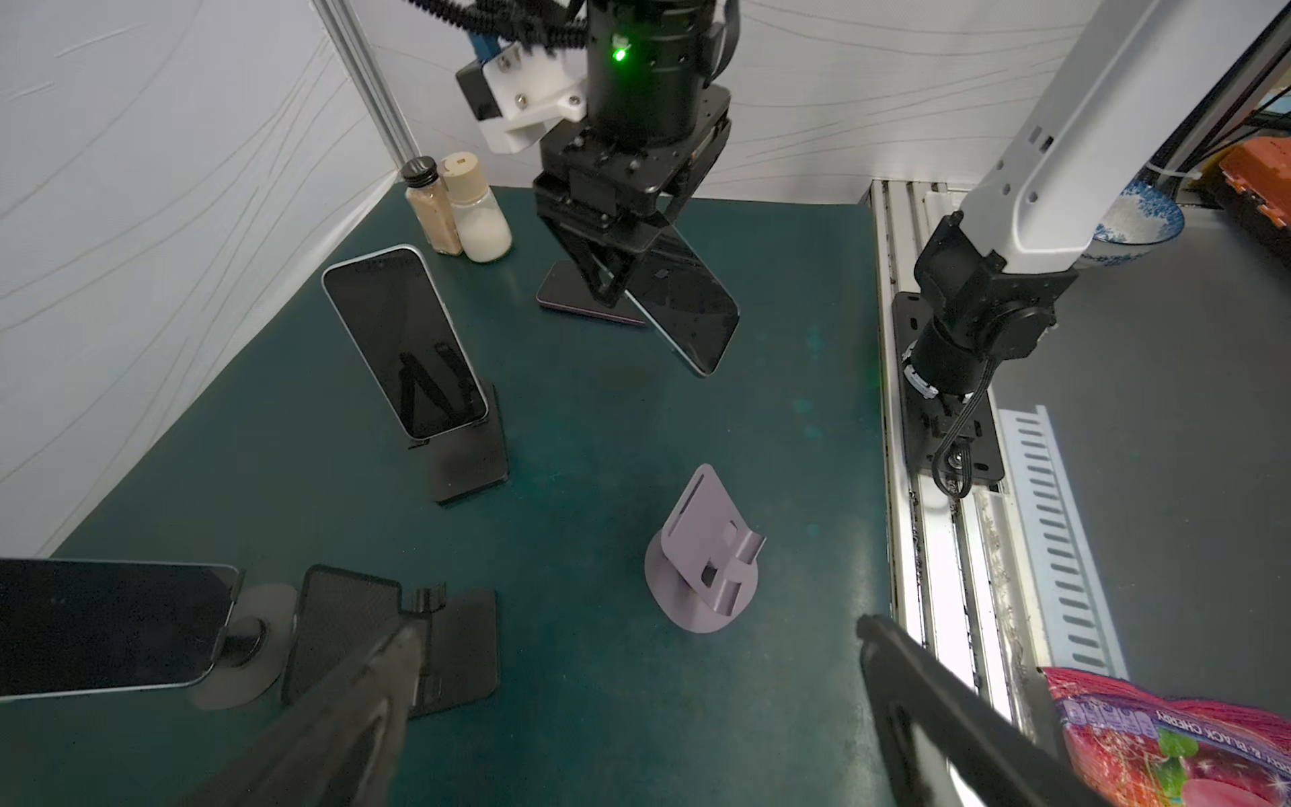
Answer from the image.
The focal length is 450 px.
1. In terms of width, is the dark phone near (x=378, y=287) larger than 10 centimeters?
no
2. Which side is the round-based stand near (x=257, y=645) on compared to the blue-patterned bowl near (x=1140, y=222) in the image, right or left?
left
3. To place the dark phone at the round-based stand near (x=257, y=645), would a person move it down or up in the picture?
down
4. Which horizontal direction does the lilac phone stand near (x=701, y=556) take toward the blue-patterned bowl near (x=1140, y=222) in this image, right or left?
right
